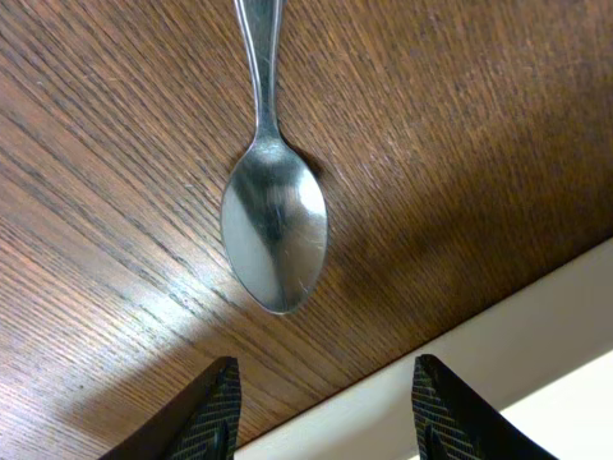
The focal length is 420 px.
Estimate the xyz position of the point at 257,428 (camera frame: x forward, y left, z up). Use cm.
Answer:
(16.6, 1.9, -7.9)

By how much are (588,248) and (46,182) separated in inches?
6.55

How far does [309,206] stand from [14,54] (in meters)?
0.07

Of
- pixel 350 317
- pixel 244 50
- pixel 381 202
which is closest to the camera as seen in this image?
pixel 244 50

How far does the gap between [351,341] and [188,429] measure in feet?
0.30

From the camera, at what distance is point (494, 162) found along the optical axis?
117mm

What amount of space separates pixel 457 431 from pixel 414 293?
77 mm

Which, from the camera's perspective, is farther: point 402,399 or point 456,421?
point 402,399

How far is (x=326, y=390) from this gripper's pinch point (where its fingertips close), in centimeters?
7.0

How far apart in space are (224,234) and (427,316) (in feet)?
0.26

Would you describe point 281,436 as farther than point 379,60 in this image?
Yes

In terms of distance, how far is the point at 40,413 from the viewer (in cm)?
14.4

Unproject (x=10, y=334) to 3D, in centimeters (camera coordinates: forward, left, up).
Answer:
(12.5, 8.6, -3.0)

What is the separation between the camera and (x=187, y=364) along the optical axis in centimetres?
14.2

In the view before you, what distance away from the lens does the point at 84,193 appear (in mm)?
106

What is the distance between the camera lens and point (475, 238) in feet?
0.43

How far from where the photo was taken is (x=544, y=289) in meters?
0.13

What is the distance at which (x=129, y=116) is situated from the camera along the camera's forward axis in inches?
3.84

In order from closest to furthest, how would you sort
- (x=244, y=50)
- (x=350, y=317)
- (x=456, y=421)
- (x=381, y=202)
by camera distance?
(x=456, y=421), (x=244, y=50), (x=381, y=202), (x=350, y=317)

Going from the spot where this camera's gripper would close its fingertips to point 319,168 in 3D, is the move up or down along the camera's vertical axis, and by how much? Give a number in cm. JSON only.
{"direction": "up", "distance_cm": 5.0}

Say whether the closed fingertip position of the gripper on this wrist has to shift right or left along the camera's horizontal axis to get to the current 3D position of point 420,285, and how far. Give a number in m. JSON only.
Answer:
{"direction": "right", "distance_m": 0.034}

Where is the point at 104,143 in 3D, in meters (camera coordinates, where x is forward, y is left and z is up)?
(0.100, 0.047, 0.020)

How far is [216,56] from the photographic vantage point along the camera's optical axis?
0.09 meters

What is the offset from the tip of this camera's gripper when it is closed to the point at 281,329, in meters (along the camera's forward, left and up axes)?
(0.044, 0.013, 0.001)

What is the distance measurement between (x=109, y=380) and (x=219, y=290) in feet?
0.17

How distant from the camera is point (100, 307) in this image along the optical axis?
0.408ft

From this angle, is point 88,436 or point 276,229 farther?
point 88,436
